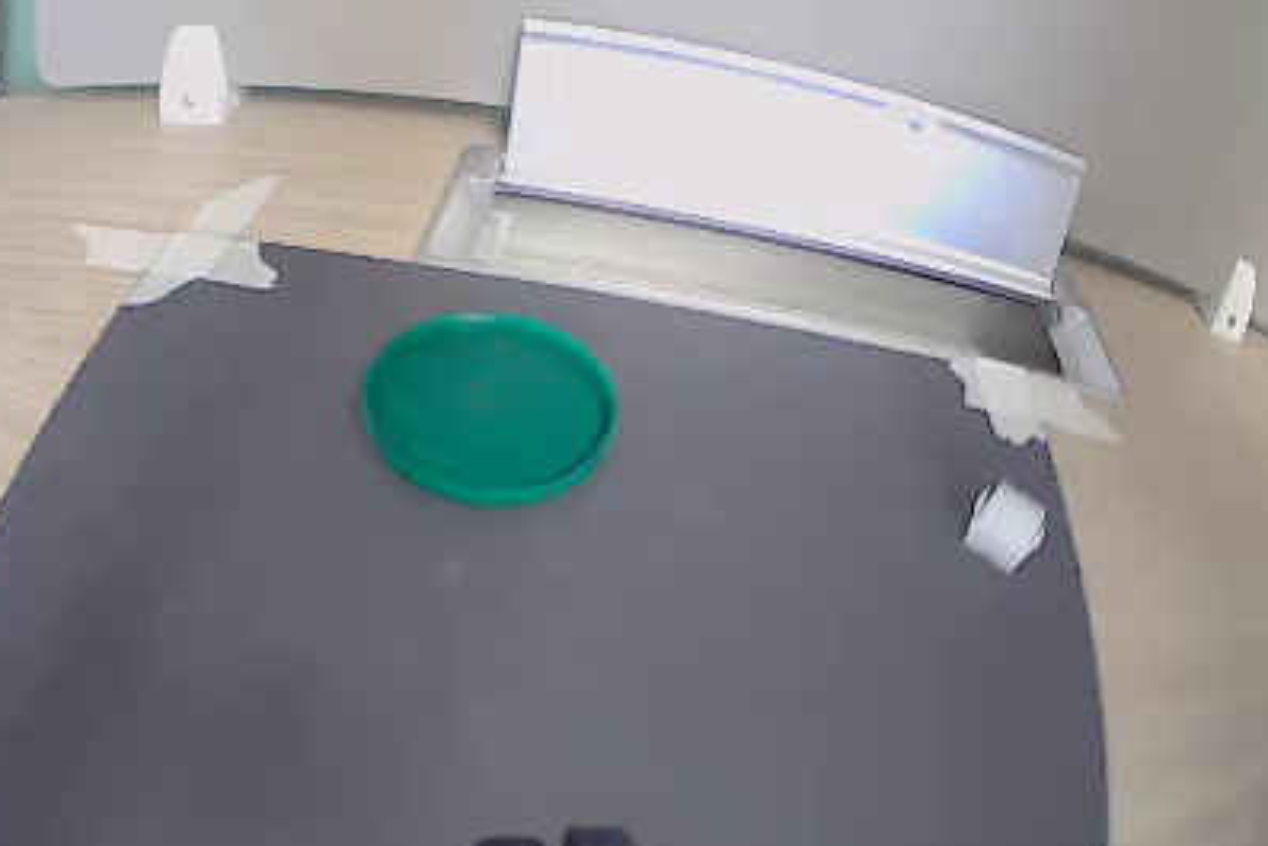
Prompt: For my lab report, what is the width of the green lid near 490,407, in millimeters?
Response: Roughly 86 millimeters.

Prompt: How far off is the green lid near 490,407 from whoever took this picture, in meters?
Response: It's roughly 0.313 meters from the lens.

